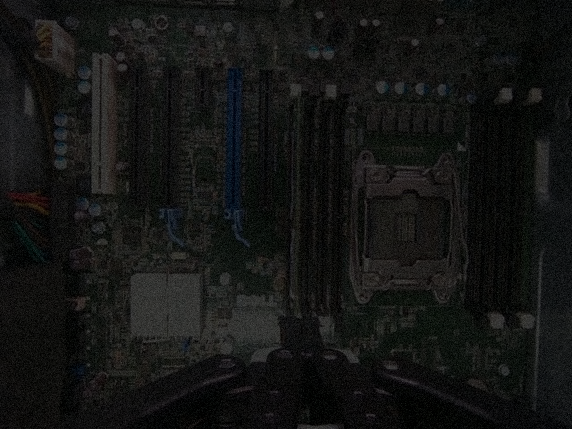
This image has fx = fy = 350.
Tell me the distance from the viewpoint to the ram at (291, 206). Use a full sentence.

In camera coordinates, the ram at (291, 206) has a depth of 0.235 meters.

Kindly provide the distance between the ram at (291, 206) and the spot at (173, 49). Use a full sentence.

Taking depth into account, the ram at (291, 206) and the spot at (173, 49) are 0.129 meters apart.

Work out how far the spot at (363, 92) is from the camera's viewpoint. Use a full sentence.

Seen from the camera, the spot at (363, 92) lies at a depth of 0.237 meters.

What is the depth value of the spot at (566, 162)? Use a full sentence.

The depth of the spot at (566, 162) is 0.225 meters.

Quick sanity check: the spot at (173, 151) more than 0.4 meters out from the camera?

No.

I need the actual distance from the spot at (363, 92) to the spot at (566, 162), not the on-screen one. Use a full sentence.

The spot at (363, 92) and the spot at (566, 162) are 0.138 meters apart.

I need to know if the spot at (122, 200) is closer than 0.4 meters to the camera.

Yes.

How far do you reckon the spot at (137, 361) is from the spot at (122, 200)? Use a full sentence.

The vector from the spot at (137, 361) to the spot at (122, 200) has a length of 0.108 meters.

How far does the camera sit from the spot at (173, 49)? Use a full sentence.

The distance between the camera and the spot at (173, 49) comes out to 0.230 meters.

